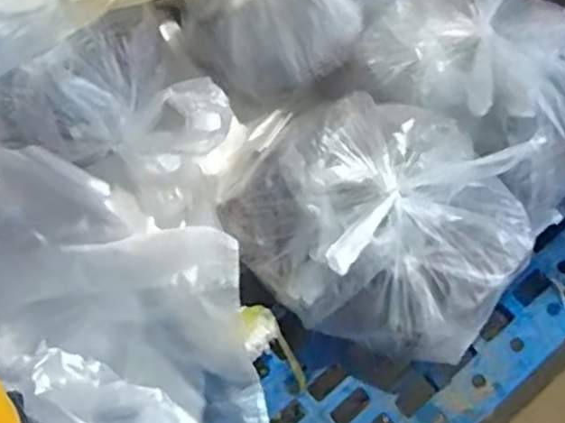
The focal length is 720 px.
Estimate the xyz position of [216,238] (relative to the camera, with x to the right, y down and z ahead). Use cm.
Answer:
(-5.2, 2.1, 55.8)

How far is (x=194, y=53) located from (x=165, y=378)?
272mm

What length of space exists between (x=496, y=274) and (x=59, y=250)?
33.7 centimetres

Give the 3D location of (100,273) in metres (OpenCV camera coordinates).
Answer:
(-0.143, 0.049, 0.556)

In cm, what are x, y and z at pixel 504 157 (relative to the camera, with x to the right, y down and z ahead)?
(15.0, -3.6, 49.7)

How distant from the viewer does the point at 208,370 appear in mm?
572

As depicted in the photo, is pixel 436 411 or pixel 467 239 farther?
pixel 436 411

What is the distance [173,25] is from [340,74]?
0.172 m

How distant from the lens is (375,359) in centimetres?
59.8

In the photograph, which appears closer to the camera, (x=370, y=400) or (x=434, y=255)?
(x=434, y=255)

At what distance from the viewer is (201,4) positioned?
1.930 feet

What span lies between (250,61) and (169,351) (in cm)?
24.5

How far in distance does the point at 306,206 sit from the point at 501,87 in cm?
17.5

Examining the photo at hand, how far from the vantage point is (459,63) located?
58.0 centimetres

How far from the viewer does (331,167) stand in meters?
0.530

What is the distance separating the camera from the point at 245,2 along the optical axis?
22.67 inches

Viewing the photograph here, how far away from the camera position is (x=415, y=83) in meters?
0.584

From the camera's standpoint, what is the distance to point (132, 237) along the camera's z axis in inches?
22.61

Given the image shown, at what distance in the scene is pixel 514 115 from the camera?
22.15 inches

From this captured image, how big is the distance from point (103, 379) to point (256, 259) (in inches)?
6.08
